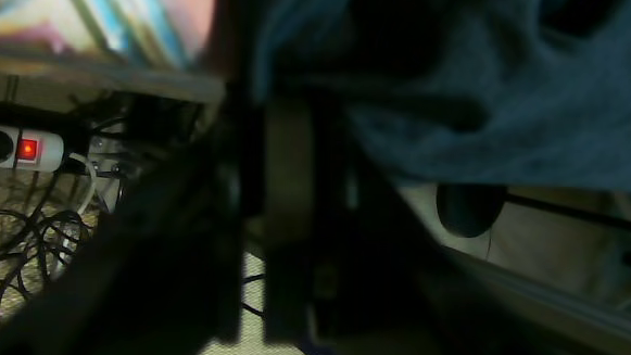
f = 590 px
**Question:** How far is the surface at (61, 127) from me, looking through this camera, in meters?
**Answer:** 0.744

**Question:** Which one is less deep in the scene, the surface at (585, 325) or the surface at (226, 21)?
**Answer:** surface at (226, 21)

**Question:** Is it more than 0.2m from the camera to the surface at (348, 25)? Answer yes or no.
**Answer:** no

